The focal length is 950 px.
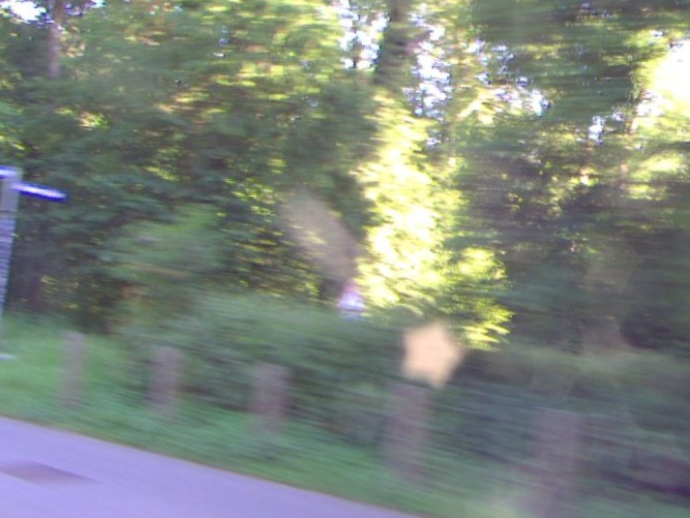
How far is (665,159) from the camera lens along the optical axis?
10.1m

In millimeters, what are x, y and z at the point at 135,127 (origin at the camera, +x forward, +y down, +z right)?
(27046, -3221, -5233)

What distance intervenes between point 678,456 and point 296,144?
19.7m

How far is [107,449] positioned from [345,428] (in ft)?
7.61

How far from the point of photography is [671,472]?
26.0ft

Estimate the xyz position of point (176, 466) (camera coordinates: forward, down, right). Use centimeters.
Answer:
(939, 189, -155)

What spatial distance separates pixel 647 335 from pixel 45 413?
17.7m

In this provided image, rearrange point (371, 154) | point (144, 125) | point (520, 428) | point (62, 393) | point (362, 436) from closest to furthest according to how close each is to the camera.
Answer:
point (520, 428) → point (362, 436) → point (62, 393) → point (144, 125) → point (371, 154)

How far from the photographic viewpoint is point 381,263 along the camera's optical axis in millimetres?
37301

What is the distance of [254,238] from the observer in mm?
27452

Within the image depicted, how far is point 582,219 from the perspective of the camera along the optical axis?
9534 mm

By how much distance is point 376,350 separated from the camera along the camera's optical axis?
36.5 ft

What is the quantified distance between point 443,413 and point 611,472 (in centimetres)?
218

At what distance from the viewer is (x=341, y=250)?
3003 cm

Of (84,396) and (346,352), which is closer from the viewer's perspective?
(346,352)

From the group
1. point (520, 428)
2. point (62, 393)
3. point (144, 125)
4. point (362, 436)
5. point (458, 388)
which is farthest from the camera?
point (144, 125)

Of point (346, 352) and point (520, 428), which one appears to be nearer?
point (520, 428)

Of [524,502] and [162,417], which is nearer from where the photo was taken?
[524,502]

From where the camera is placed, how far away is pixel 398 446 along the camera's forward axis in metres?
8.40

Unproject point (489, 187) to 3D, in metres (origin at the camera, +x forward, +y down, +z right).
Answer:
(9.94, -0.72, 1.50)

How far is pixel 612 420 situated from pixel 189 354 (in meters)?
5.32

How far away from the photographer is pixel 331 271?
3266 cm

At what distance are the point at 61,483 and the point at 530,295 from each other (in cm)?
443
